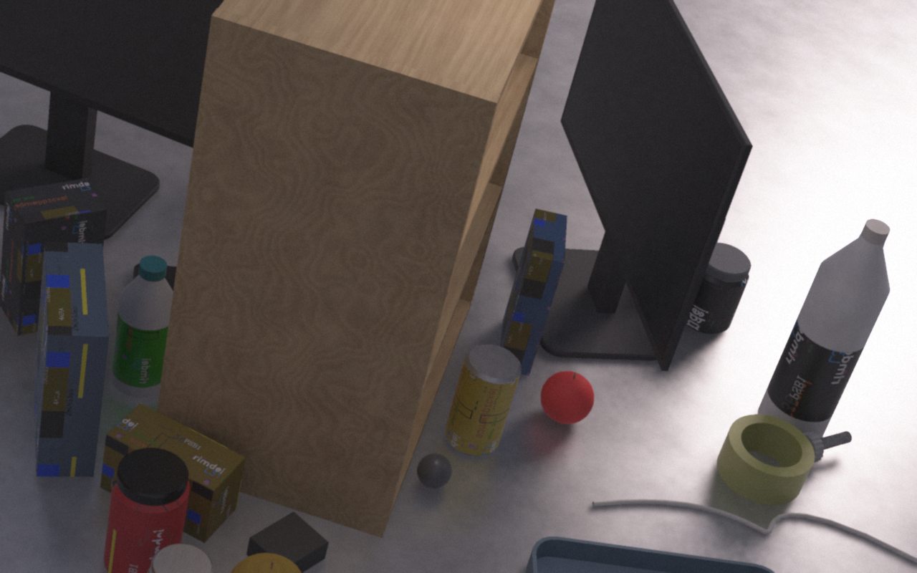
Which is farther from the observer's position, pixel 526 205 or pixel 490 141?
pixel 526 205

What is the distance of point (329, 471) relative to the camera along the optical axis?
1.81 m

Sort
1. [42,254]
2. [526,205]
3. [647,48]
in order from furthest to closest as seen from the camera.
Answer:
[526,205], [647,48], [42,254]

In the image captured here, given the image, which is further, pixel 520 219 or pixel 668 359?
pixel 520 219

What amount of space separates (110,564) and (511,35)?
66.4 cm

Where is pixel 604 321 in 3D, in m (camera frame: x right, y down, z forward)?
(0.190, 0.045, 2.224)

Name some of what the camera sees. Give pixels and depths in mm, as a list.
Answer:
- can (482, 400): 1928 mm

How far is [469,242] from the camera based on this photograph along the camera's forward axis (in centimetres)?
197.3

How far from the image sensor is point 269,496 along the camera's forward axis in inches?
73.09

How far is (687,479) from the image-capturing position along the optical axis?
203.2 cm

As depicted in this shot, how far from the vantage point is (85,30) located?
207.4 centimetres

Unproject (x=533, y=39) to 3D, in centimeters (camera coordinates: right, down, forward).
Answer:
(8.6, -28.3, 195.5)

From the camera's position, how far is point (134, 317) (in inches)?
73.85

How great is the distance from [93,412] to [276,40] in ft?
1.58

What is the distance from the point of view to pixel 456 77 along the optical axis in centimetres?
153.5

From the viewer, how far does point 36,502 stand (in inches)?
70.46

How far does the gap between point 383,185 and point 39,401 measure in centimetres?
47.7

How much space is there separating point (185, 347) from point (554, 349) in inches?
22.22
